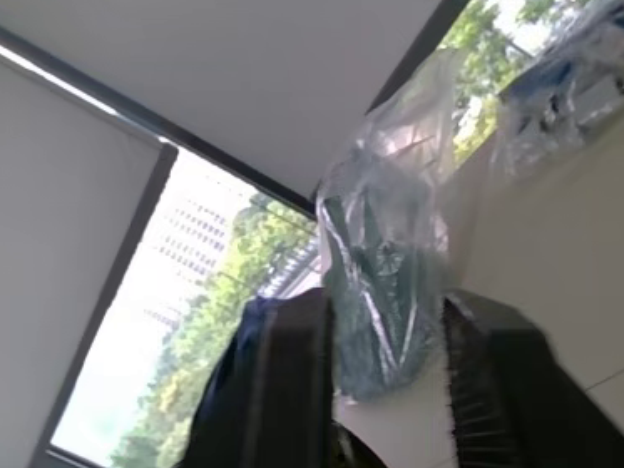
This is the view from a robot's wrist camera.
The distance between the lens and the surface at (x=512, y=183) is 52.1cm.
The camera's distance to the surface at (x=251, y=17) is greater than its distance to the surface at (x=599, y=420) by 74.8cm.
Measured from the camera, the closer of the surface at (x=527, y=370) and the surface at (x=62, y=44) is the surface at (x=527, y=370).
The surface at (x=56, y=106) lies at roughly 94.7cm from the camera.
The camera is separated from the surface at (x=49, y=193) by 100.8cm.
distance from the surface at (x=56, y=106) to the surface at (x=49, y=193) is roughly 13.8cm
